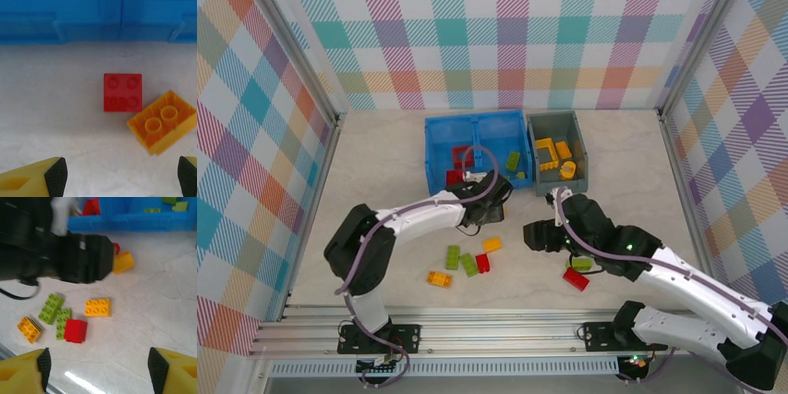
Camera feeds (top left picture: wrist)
How wide is the red brick at [122, 92], for grasping purposes in millimeters? -> Around 32 mm
